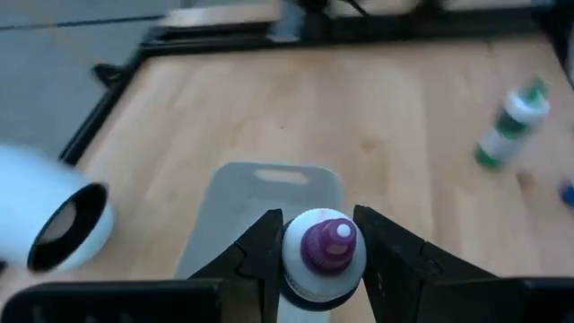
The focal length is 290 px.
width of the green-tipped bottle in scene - 3.7 centimetres
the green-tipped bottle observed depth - 26.7 centimetres
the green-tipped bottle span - 10.6 centimetres
